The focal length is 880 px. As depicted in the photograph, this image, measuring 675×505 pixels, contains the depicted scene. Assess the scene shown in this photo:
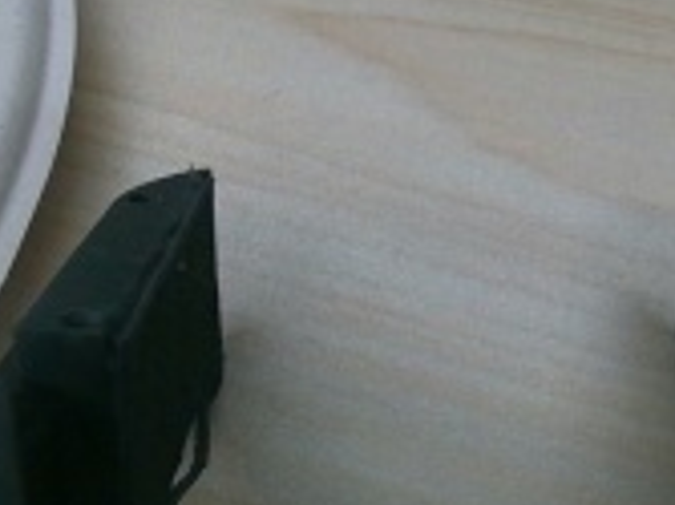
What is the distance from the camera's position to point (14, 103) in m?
0.108

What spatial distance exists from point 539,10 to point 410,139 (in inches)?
1.21

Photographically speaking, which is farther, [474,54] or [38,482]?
[474,54]

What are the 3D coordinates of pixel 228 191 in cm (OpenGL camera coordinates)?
(-1.4, 0.8, -11.8)

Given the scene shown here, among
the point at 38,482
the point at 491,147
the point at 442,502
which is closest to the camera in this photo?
the point at 38,482

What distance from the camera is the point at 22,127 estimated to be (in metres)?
0.107

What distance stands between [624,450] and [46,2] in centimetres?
9.2

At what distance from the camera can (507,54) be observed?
0.413ft

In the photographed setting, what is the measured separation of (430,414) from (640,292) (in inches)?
1.21

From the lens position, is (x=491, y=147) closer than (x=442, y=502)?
No

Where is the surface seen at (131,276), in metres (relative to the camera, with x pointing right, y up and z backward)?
(-0.016, -0.002, -0.072)

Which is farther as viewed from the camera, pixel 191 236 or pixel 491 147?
pixel 491 147

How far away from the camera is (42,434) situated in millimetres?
66

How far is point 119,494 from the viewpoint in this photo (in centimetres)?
6.7

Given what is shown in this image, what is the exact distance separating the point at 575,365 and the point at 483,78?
0.044 metres

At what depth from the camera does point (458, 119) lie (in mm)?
121

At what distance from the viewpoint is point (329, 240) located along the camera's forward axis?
11.4 cm

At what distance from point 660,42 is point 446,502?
0.241 ft

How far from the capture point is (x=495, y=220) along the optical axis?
114mm

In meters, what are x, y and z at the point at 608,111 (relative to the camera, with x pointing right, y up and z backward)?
(0.038, 0.020, -0.121)

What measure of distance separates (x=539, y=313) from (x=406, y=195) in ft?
0.076

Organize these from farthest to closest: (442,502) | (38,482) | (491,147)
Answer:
(491,147) > (442,502) > (38,482)

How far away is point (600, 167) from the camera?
0.117 metres
